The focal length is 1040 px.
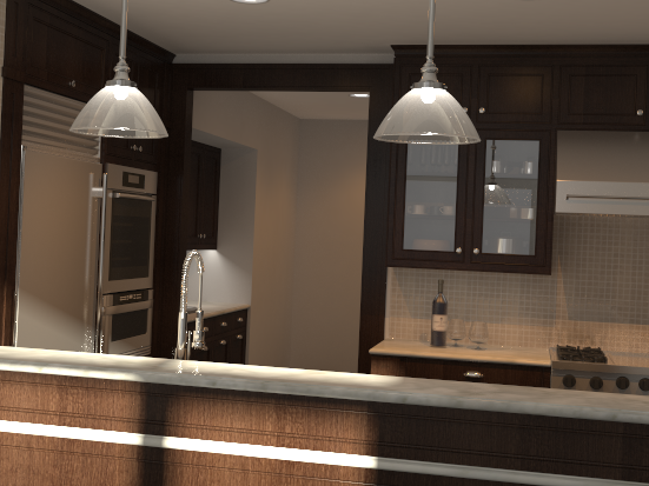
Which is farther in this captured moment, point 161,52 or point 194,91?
point 194,91

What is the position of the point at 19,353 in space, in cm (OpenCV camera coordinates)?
(-96, 35, 324)

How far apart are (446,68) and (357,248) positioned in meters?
4.13

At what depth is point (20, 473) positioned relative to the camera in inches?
122

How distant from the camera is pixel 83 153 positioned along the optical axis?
17.3ft

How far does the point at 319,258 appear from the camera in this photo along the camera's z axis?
988 centimetres

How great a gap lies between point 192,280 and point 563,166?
386 cm

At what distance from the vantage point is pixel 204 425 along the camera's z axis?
2.98 meters

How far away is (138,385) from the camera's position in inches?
118

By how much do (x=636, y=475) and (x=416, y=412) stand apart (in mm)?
581

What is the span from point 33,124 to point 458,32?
2238mm

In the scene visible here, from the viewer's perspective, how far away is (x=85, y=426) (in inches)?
120

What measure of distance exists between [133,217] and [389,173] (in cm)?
148

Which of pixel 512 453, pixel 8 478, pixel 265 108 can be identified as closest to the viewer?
pixel 512 453

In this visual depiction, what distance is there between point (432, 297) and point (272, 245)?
311 cm

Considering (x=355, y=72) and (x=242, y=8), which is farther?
(x=355, y=72)

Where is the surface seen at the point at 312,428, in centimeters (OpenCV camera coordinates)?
(-3, 52, 292)

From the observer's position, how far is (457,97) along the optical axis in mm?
5835

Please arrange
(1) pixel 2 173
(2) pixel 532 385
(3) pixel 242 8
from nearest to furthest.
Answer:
(1) pixel 2 173 < (3) pixel 242 8 < (2) pixel 532 385

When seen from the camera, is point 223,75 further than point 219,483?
Yes

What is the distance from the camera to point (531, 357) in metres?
5.55

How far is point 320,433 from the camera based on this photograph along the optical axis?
2.91m

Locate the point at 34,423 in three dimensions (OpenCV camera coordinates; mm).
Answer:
(-866, 539, 3071)
